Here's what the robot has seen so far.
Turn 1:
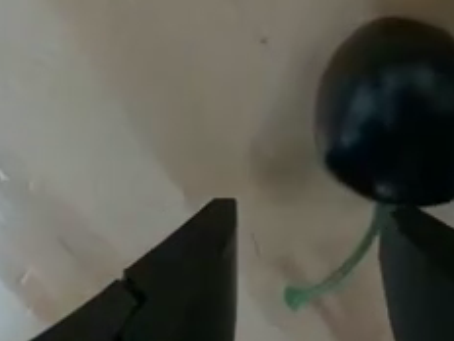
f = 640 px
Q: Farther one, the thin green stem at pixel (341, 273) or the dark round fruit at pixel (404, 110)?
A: thin green stem
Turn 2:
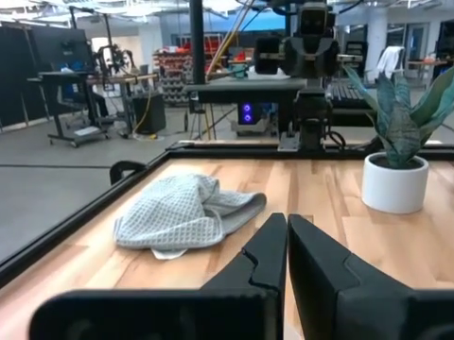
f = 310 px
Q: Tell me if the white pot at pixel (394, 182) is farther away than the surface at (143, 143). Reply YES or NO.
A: NO
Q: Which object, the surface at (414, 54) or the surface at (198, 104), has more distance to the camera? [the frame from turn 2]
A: surface at (414, 54)
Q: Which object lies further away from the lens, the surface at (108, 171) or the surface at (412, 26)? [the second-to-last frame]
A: surface at (108, 171)
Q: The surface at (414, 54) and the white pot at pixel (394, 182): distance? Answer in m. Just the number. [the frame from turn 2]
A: 4.421
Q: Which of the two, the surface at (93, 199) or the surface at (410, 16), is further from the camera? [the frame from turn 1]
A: surface at (93, 199)
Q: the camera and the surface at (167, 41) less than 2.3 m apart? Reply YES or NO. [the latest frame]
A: NO
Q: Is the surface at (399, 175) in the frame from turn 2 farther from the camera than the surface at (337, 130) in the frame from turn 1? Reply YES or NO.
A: YES
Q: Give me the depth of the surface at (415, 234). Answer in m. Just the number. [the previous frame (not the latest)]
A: 0.089
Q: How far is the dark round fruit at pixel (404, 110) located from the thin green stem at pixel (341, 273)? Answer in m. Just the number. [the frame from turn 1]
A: 0.062
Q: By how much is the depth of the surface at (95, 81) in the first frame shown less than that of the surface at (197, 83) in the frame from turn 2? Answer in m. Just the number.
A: 0.974
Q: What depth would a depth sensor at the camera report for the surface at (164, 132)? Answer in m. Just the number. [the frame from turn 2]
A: 3.830
